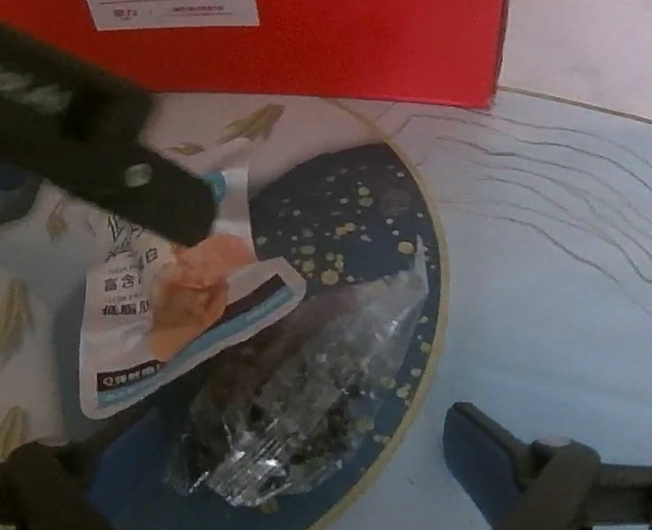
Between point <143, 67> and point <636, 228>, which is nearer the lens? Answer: Point <636, 228>
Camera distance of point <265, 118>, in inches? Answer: 10.3 inches
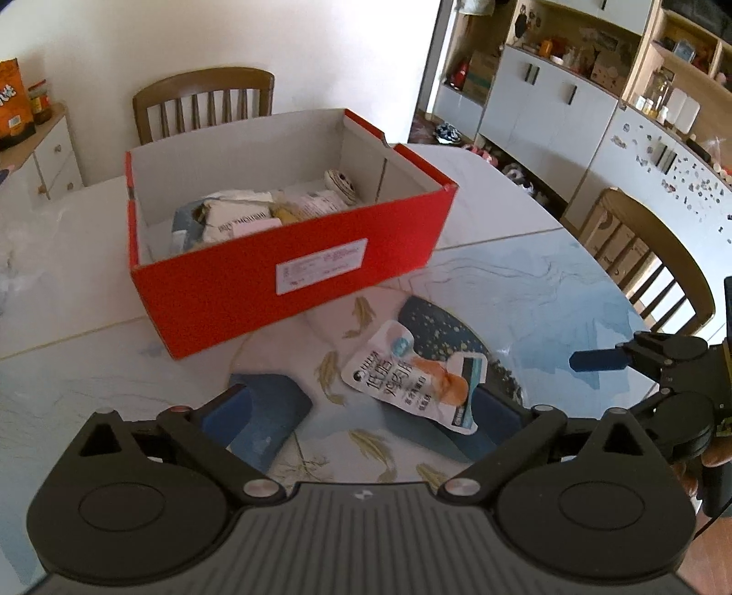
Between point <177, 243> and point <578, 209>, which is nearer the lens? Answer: Point <177, 243>
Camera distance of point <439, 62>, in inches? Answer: 94.3 inches
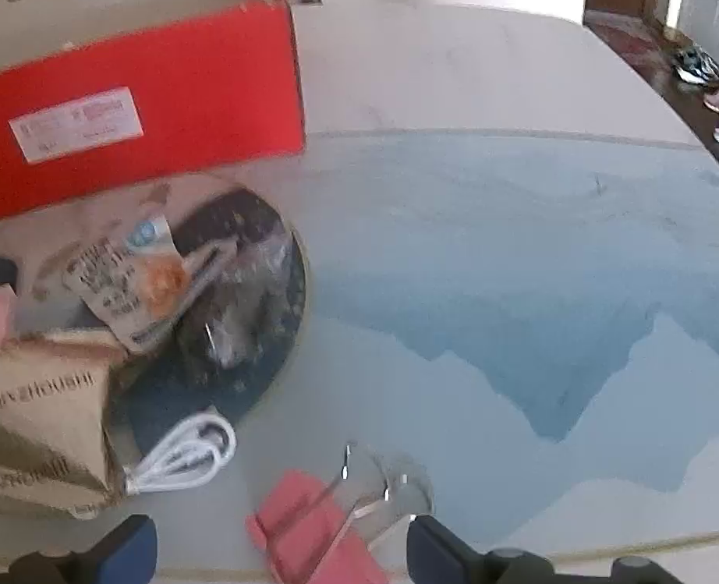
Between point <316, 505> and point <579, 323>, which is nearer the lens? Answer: Point <316, 505>
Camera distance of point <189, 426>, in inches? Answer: 8.7 inches
